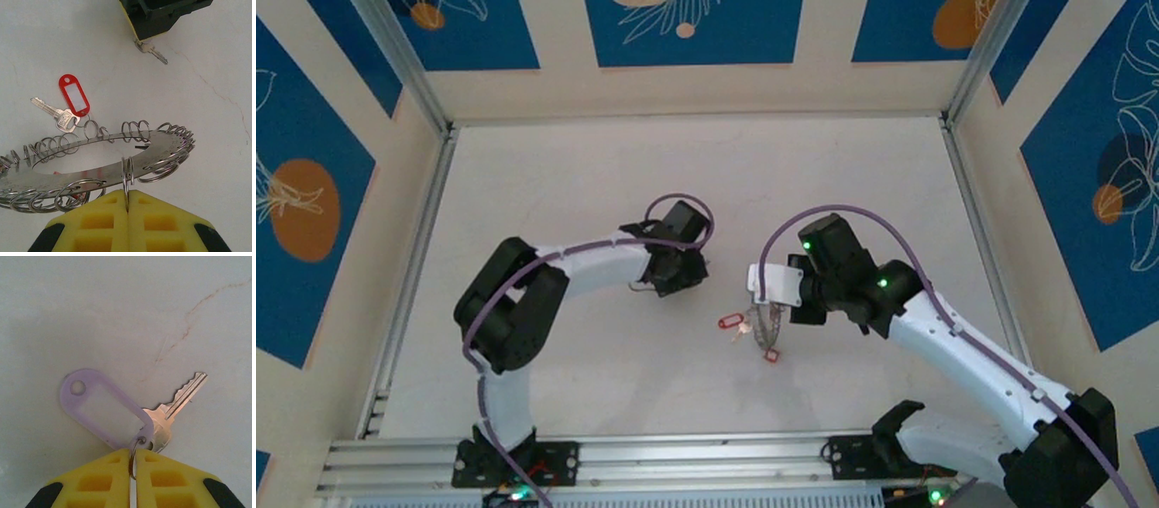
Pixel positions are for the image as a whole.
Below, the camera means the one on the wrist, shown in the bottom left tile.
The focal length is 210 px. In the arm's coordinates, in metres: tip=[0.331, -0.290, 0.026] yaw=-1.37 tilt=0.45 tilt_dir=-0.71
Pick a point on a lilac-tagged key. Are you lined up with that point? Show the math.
Lilac-tagged key: at (181, 401)
Where the gripper would land: (126, 450)
Error right in the picture ≈ 0.029 m
Error up in the picture ≈ 0.023 m
Picture right, in the arm's axes = (cos(yaw), sin(yaw)) = (cos(-1.37), sin(-1.37)) = (0.199, -0.980)
Picture up, in the arm's axes = (-sin(yaw), cos(yaw)) = (0.980, 0.199)
Move = error right × picture right + error up × picture up = 0.029 × (0.199, -0.980) + 0.023 × (0.980, 0.199) = (0.028, -0.024) m
New position = tip + move = (0.331, -0.290) + (0.028, -0.024) = (0.359, -0.314) m
Distance to move = √(0.028² + (-0.024)²) = 0.037 m
Lined up (within 0.02 m)? 0.037 ≥ 0.02, so no
